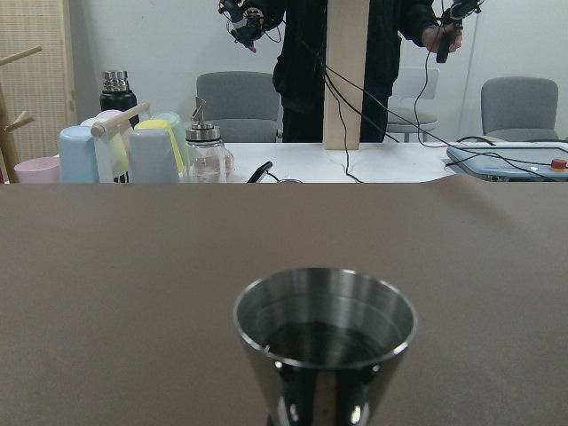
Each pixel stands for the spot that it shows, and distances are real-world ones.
**Question:** Calculate the distance from point x=66, y=279 to point x=480, y=201. No need to be exact.
**Answer:** 456 mm

**Question:** Give me the range from the camera to point x=227, y=335. No need to be exact.
**Answer:** 277 mm

**Question:** Which object has the greater depth, point x=102, y=169 or point x=332, y=120?
**Answer:** Point x=332, y=120

**Question:** depth check: point x=480, y=201 vs point x=66, y=279, which is farther
**Answer:** Point x=480, y=201

**Question:** How far do you reckon point x=227, y=335 is from point x=332, y=120? No need to be exact.
**Answer:** 937 mm

**Question:** What's the distance to point x=249, y=203 from the camera position? No need to be exact.
**Answer:** 497 mm

**Question:** How much distance lies between point x=102, y=169 and point x=249, y=203, point to point? No need to be exact.
**Answer:** 240 mm

**Question:** What depth does the camera see point x=258, y=217 at? No need to be exact.
**Answer:** 458 mm

